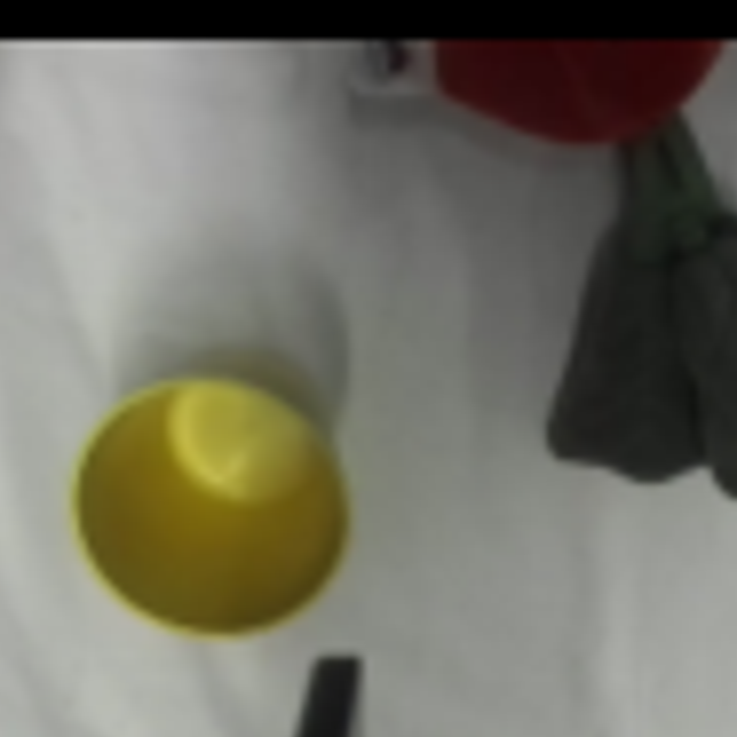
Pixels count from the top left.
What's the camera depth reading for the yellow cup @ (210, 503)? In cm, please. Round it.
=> About 35 cm
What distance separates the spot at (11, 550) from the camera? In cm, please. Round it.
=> About 36 cm
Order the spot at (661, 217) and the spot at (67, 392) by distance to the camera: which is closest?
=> The spot at (661, 217)
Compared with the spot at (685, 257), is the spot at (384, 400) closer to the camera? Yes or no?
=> No
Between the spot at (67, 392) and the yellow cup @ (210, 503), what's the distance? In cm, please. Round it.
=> About 6 cm
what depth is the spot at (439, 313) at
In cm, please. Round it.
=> About 34 cm
